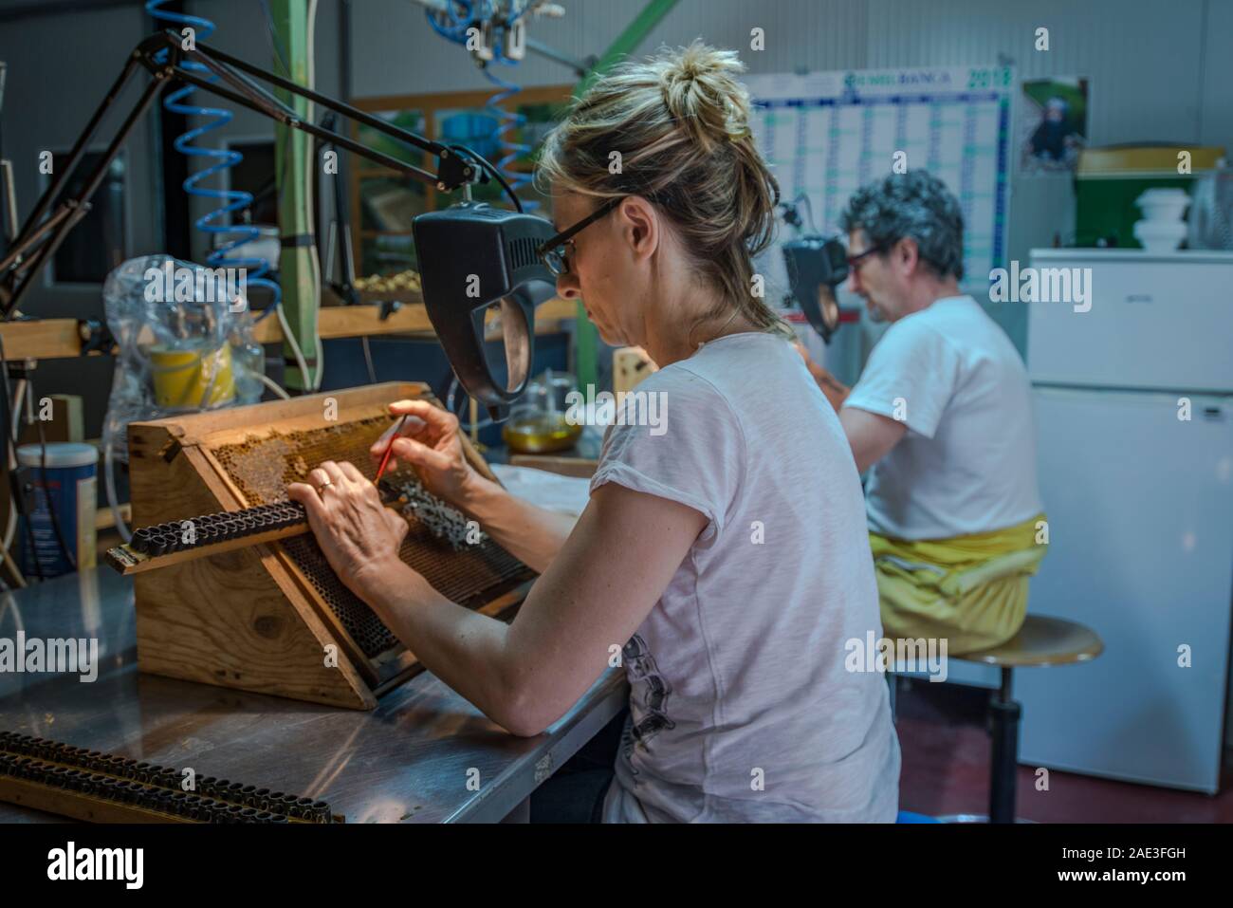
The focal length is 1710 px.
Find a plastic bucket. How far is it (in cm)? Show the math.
Position in the image: (61, 500)
Opposite edges: (53, 576), (62, 442)
Size in the image = √((62 - 53)² + (576 - 442)²) = 134 px
Real size ≈ 24.8 cm
Depth = focal length · real size / size in the image = 1710 · 24.8 / 134 = 316.5 cm
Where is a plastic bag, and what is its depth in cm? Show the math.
Position in the image: (176, 343)
Opposite edges: (124, 461), (204, 267)
Size in the image = √((204 - 124)² + (461 - 267)²) = 210 px
Real size ≈ 36.9 cm
Depth = focal length · real size / size in the image = 1710 · 36.9 / 210 = 300.5 cm
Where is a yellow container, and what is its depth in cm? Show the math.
Position in the image: (193, 377)
Opposite edges: (152, 375), (234, 378)
Size in the image = √((234 - 152)² + (378 - 375)²) = 82 px
Real size ≈ 14.2 cm
Depth = focal length · real size / size in the image = 1710 · 14.2 / 82 = 296.1 cm
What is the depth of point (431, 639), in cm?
243.7
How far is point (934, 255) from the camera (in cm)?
418.6
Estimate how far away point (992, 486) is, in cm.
402.0
